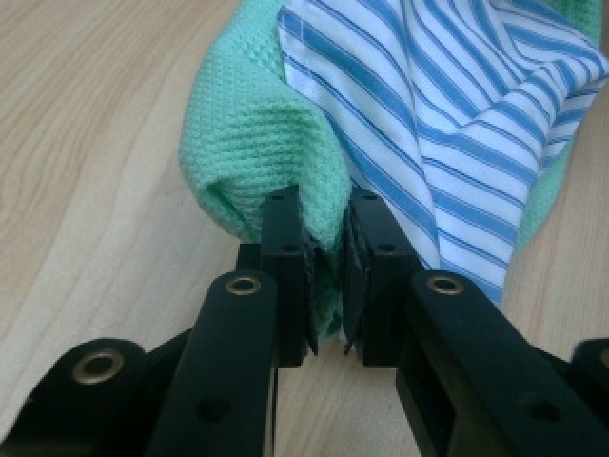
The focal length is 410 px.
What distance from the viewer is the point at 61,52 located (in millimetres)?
181

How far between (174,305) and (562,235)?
0.144 meters

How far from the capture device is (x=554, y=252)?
154 mm

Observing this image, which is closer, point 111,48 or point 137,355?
point 137,355

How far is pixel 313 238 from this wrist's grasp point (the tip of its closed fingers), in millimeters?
24

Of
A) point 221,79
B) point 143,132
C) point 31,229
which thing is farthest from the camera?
point 143,132

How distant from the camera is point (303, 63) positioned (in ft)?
0.333

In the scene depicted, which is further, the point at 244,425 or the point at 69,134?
the point at 69,134

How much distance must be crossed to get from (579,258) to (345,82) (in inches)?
4.52

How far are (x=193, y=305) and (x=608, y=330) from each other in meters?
0.141

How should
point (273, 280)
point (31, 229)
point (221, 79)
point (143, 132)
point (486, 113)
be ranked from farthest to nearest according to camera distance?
point (143, 132)
point (31, 229)
point (486, 113)
point (221, 79)
point (273, 280)

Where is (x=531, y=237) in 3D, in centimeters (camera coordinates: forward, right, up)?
(15.5, 8.4, -0.3)

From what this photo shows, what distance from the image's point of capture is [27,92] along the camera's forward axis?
16.9 centimetres

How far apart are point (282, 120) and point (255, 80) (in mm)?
13

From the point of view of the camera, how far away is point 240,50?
100 mm

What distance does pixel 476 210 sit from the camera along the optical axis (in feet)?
0.342

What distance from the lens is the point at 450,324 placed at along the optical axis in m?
0.063

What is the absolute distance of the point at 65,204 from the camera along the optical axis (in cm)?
14.8

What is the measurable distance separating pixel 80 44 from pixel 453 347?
0.202 metres

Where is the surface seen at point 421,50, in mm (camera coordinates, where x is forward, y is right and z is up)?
(120, 34, 51)

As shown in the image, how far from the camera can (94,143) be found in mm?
161

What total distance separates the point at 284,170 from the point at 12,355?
0.105 metres

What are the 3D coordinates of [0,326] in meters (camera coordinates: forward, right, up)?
(0.127, -0.096, -0.031)

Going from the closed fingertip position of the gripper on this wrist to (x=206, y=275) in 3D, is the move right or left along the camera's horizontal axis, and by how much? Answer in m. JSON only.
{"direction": "left", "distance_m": 0.040}

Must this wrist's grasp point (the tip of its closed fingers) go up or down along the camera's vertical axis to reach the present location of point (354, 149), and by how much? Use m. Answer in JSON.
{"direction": "up", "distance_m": 0.021}

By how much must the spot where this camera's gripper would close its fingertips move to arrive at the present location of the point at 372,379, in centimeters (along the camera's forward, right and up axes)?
(1.8, 1.5, -4.5)
